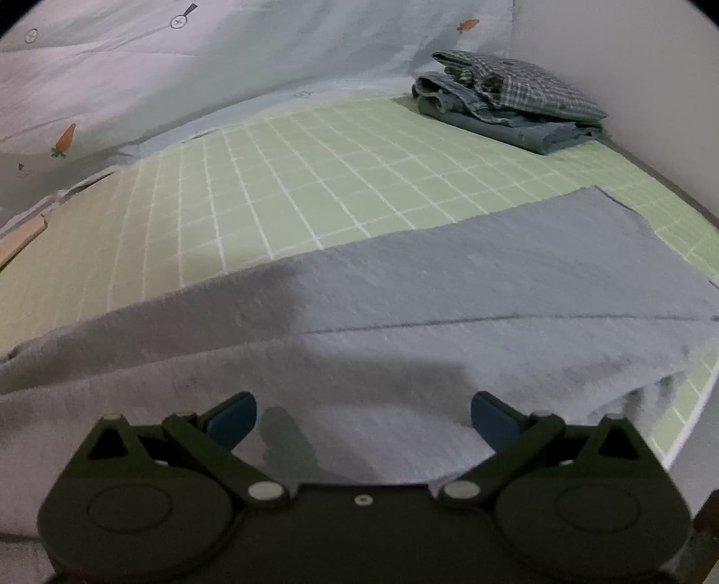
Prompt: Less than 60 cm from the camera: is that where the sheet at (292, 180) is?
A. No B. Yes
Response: B

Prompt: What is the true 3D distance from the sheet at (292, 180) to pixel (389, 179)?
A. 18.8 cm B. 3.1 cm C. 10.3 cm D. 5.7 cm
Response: C

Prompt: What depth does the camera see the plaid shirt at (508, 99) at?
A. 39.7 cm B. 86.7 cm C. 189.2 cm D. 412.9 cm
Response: A

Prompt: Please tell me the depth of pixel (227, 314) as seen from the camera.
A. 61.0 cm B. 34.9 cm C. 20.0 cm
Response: C

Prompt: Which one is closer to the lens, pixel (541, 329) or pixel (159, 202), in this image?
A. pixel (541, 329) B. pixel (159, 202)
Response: A

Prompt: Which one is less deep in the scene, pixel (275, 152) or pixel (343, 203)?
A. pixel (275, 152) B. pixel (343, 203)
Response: B

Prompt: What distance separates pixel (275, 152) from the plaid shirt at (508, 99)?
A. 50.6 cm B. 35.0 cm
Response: B

